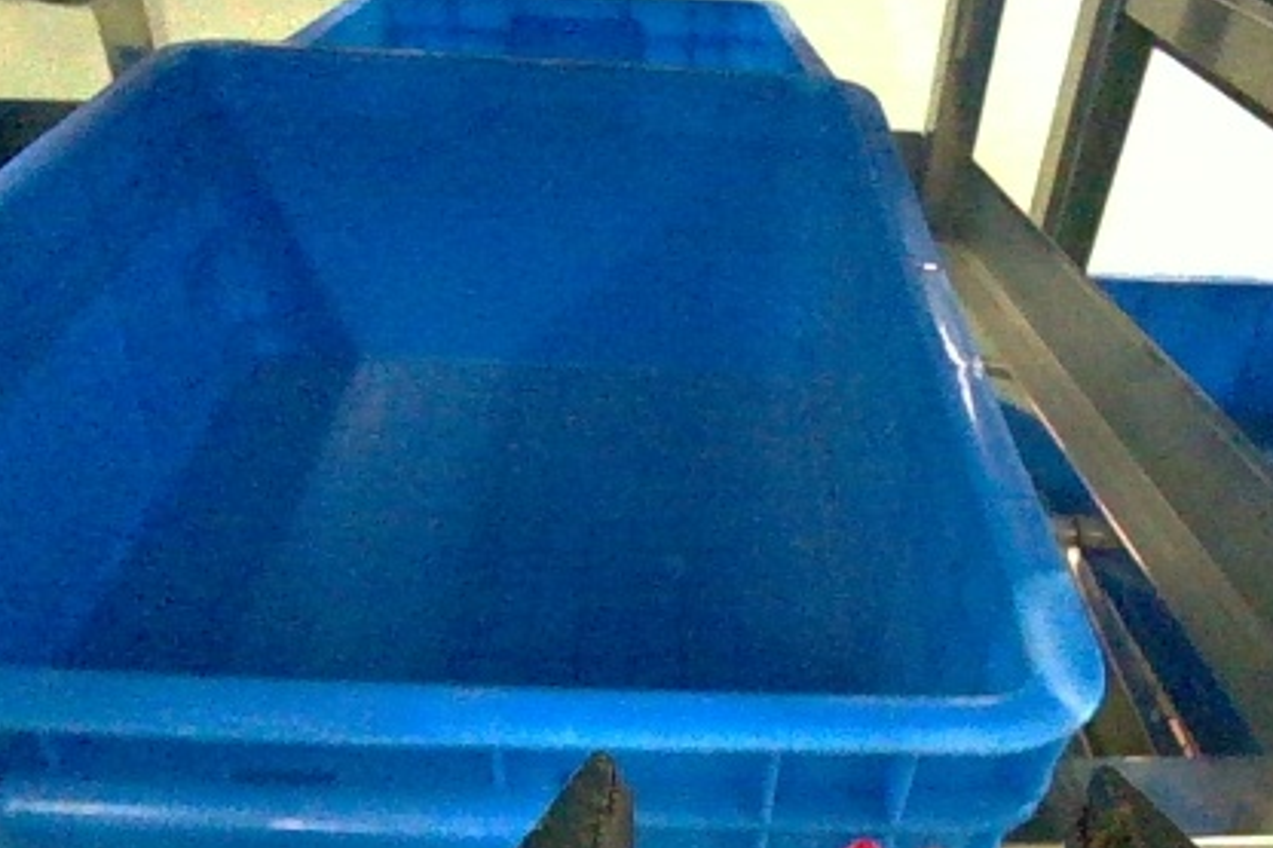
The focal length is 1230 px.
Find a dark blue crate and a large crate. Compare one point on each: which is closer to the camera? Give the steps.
Dark blue crate: pixel (445, 22), depth ~ 95.5 cm
Large crate: pixel (341, 451), depth ~ 59.4 cm
Comparison: 59.4 < 95.5
Closer: large crate
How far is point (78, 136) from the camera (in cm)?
46.3
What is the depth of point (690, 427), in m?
0.628
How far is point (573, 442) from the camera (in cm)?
61.4
